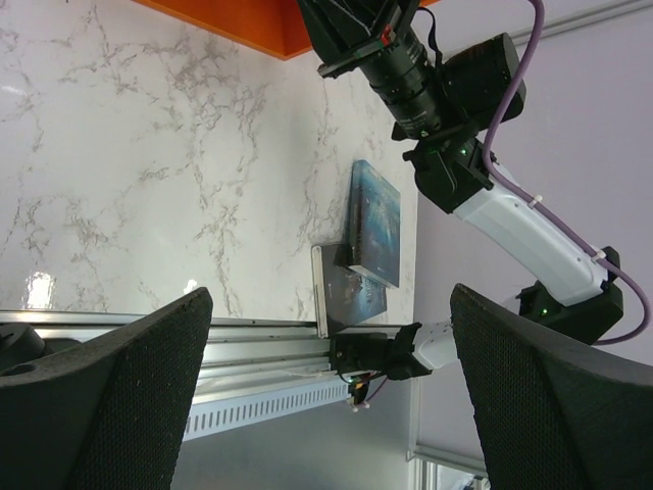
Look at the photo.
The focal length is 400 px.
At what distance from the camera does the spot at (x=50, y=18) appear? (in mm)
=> ~360 mm
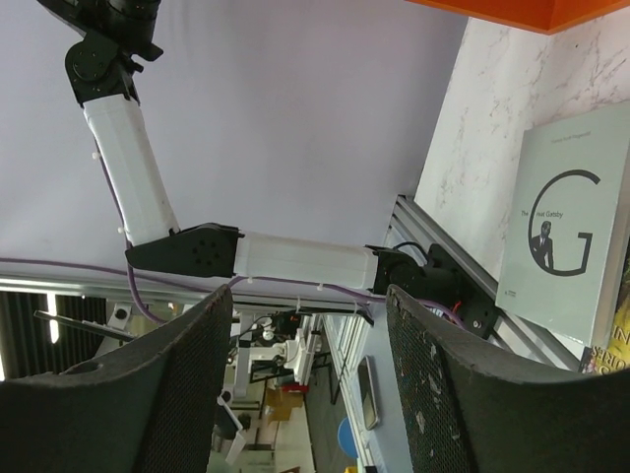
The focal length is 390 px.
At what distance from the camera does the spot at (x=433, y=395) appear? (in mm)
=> ~88 mm
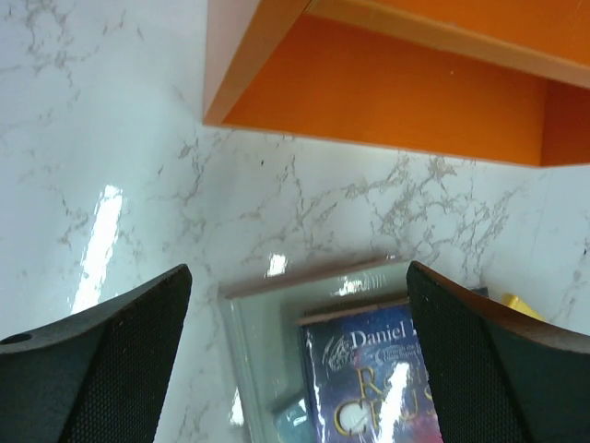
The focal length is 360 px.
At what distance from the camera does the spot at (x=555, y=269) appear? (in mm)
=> ~403 mm
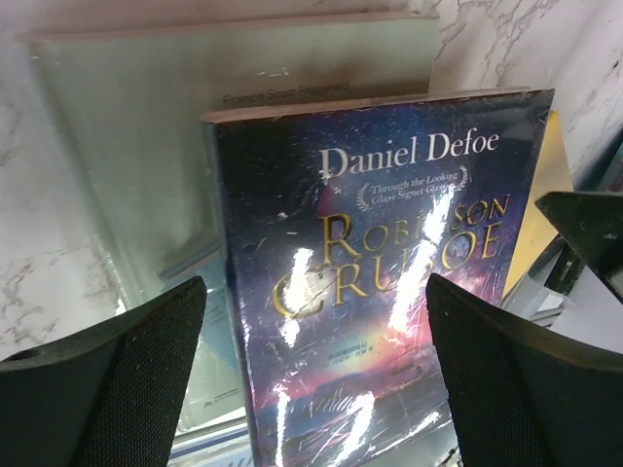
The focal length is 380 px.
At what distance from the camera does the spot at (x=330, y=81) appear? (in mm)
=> ~149 mm
